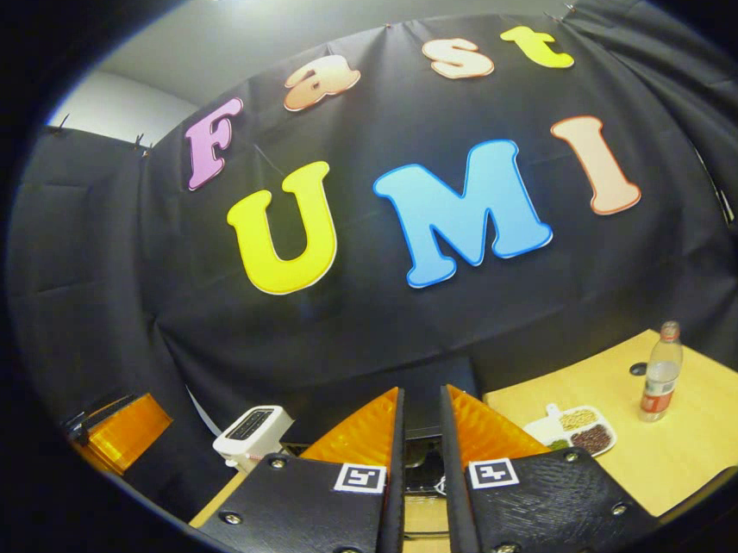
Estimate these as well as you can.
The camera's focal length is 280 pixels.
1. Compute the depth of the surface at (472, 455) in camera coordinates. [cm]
The distance from the camera to the surface at (472, 455) is 7.2 cm.
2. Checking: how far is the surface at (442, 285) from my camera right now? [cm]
The surface at (442, 285) is at a depth of 55.9 cm.
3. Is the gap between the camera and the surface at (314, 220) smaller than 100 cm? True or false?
True.
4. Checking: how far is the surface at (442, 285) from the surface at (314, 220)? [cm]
As the crow flies, the surface at (442, 285) to the surface at (314, 220) is 32.4 cm.
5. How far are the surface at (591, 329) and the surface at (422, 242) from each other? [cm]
Between the surface at (591, 329) and the surface at (422, 242), the distance is 48.2 cm.
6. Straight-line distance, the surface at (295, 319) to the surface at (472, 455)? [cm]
The distance from the surface at (295, 319) to the surface at (472, 455) is 62.2 cm.
